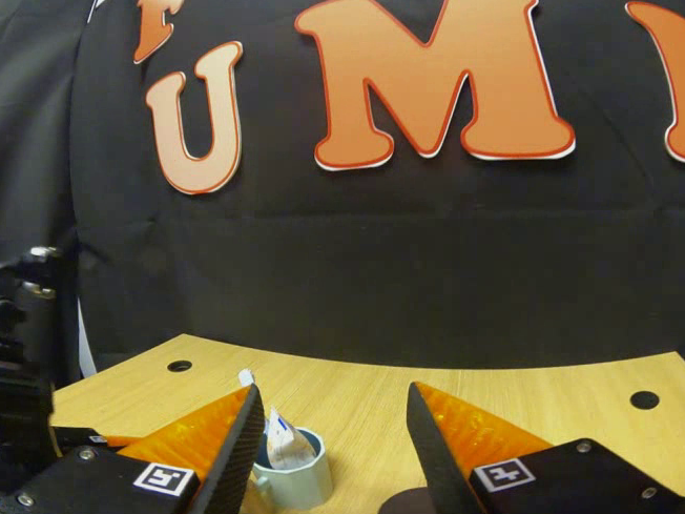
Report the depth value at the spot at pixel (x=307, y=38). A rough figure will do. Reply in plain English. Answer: Looking through the camera, the spot at pixel (x=307, y=38) is about 42 centimeters away.
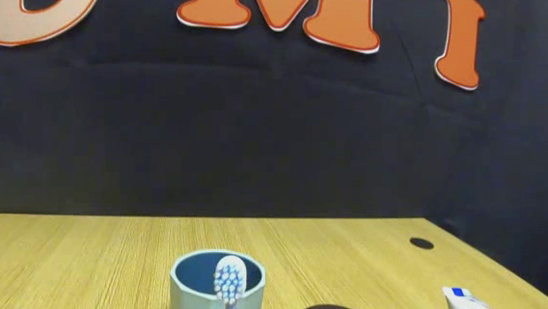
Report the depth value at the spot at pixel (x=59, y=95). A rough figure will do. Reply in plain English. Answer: Looking through the camera, the spot at pixel (x=59, y=95) is about 44 centimeters away.
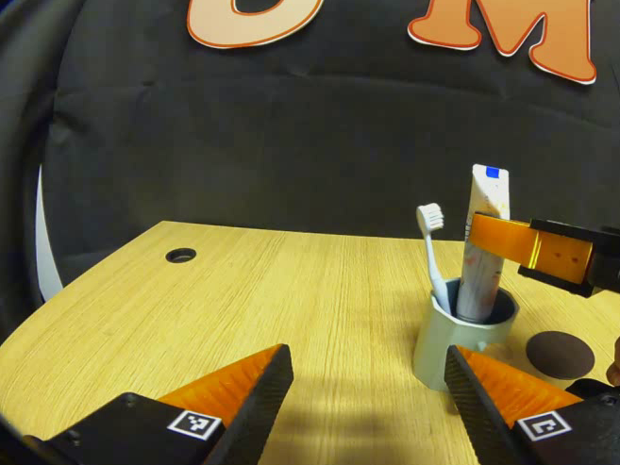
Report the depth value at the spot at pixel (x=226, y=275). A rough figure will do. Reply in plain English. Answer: Looking through the camera, the spot at pixel (x=226, y=275) is about 44 centimeters away.
